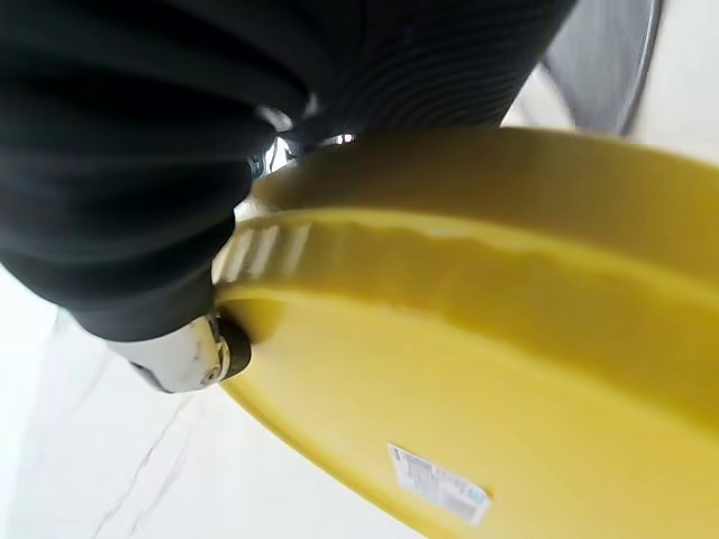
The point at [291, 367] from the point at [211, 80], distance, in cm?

9.4 cm

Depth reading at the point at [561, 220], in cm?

5.3 cm

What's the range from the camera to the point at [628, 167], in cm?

5.4 cm

